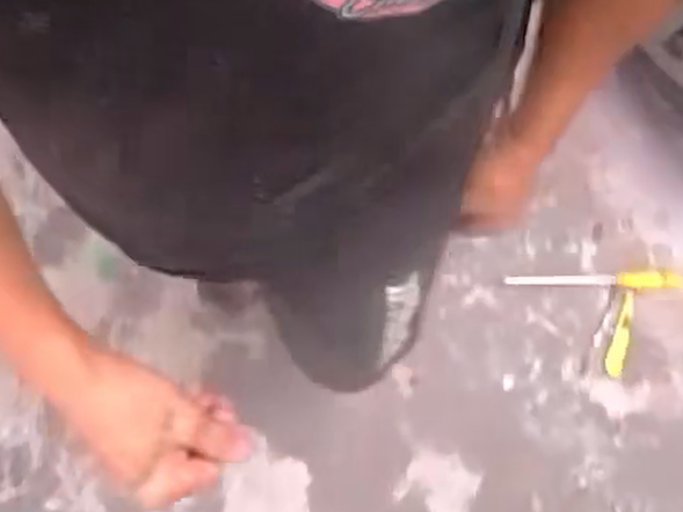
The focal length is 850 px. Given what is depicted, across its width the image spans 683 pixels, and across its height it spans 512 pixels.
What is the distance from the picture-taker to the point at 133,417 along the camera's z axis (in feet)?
1.676

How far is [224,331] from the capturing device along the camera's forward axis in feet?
4.362

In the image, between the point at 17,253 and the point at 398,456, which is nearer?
the point at 17,253

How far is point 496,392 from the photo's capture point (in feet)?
4.516

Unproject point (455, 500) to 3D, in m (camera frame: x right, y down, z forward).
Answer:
(0.171, 0.371, 1.333)

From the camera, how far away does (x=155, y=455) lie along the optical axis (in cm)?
51.3

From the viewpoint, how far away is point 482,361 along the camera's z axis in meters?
1.385

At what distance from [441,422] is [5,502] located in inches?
27.12

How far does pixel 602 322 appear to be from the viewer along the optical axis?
138.3 cm

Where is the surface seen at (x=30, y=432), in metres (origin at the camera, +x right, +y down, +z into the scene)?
(-0.493, 0.279, 1.336)

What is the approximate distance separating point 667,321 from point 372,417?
1.610 feet

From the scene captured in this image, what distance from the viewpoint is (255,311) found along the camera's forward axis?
4.448ft

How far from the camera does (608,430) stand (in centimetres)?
135.4

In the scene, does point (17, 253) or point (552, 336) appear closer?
point (17, 253)

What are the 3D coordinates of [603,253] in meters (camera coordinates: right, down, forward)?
(0.424, -0.007, 1.406)

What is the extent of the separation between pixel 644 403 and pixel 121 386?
3.458 ft

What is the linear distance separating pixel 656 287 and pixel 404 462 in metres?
0.491

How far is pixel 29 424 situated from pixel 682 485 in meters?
1.006

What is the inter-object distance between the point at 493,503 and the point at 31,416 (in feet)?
2.402

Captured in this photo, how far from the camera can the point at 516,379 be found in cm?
137.9
